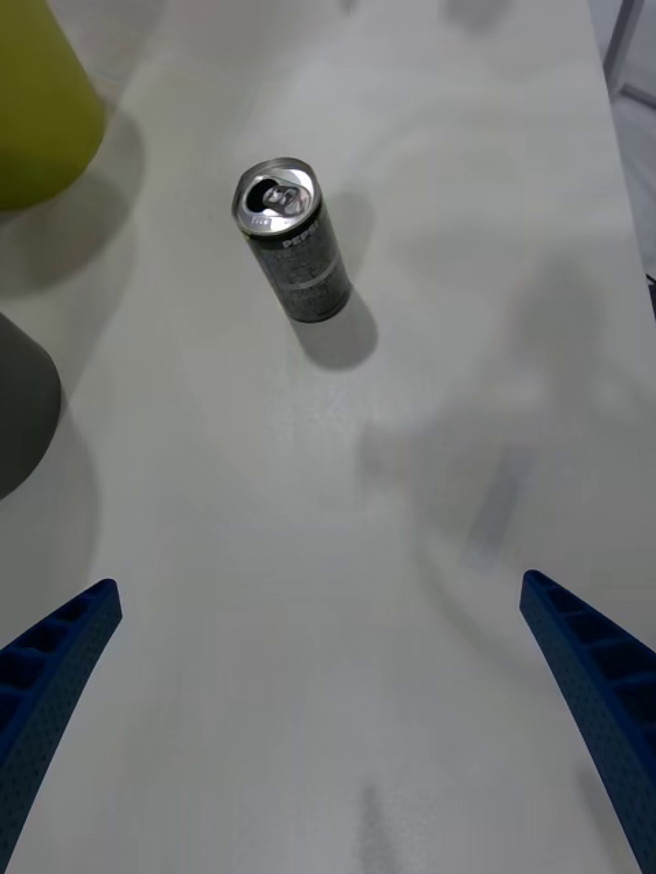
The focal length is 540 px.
What distance separates the green bin at x=40, y=109 from the camera (cm)? Digits only.
=> 43
What distance separates the can at x=290, y=239 from the camera (cm)? Digits only.
=> 30
Measure the can at x=290, y=239 for me, longest side. Answer in cm. Digits only.
=> 11
